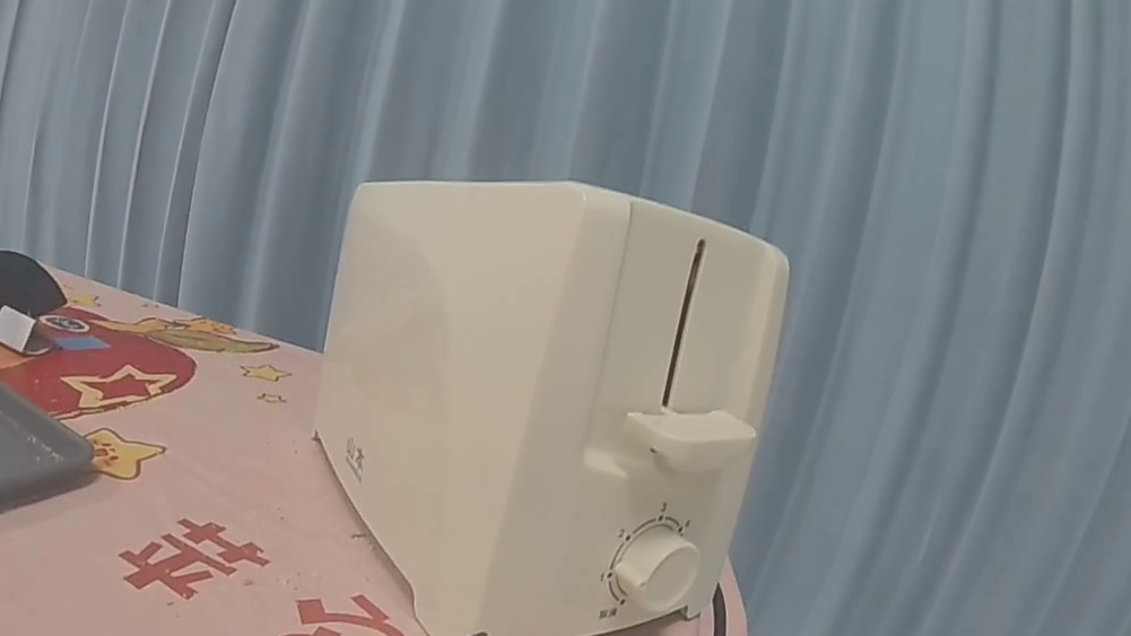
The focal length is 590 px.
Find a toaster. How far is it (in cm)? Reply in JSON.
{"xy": [548, 363], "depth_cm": 16.3}
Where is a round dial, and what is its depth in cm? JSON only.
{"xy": [654, 574], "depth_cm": 18.3}
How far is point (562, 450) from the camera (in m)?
0.171
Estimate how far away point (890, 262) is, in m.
0.787
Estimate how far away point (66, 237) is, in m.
1.423
